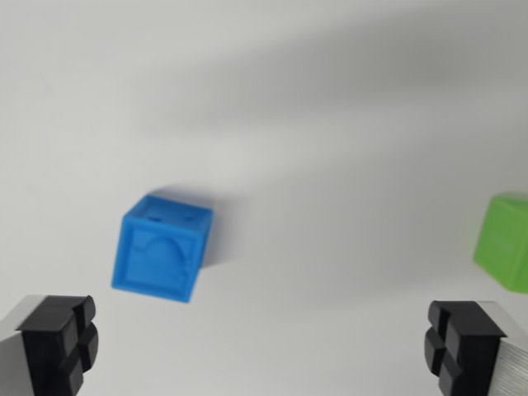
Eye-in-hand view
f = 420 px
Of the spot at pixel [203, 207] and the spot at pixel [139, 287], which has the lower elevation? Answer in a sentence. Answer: It's the spot at pixel [203, 207].
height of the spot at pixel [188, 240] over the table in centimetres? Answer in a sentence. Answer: It's 5.7 cm up.
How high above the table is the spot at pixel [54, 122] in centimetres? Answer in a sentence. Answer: Its height is 0.0 cm.
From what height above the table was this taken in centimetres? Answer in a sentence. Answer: It's 31.0 cm up.
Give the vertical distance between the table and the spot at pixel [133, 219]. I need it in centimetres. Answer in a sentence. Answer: Its height is 5.6 cm.
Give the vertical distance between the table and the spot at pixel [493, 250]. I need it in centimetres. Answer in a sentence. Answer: Its height is 2.5 cm.
